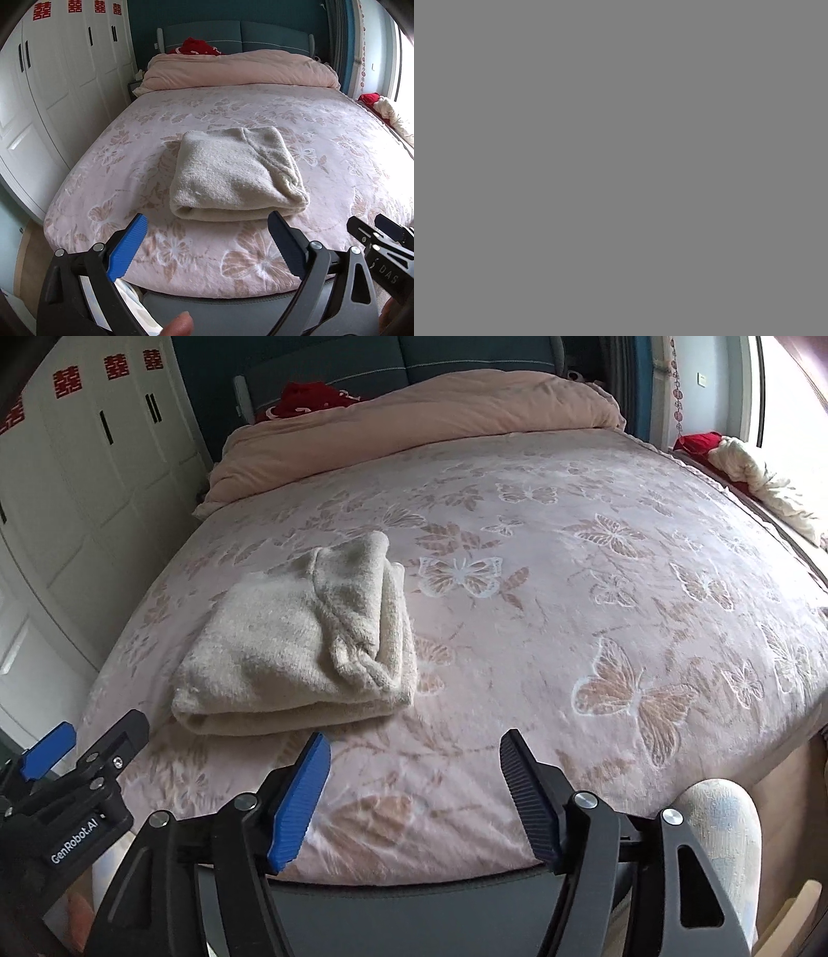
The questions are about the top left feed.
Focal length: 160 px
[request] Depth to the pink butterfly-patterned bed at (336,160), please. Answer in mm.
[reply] 371 millimetres.
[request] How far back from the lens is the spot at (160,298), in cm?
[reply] 19.5 centimetres.
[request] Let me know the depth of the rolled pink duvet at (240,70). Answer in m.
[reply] 0.920 metres.
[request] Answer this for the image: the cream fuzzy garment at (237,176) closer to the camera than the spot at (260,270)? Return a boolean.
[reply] False
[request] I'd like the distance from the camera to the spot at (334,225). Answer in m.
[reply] 0.237 metres.
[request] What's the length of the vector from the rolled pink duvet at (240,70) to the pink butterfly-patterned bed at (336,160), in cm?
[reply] 86.6 centimetres.
